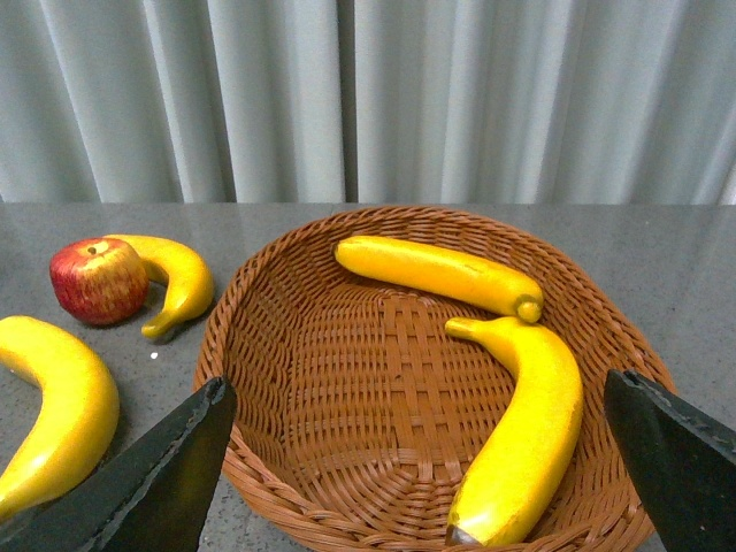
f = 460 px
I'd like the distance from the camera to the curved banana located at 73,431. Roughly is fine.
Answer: 249 mm.
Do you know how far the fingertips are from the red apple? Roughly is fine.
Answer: 348 mm.
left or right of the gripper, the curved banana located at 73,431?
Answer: Left.
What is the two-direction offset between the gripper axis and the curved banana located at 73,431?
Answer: 171 mm left, 126 mm down.
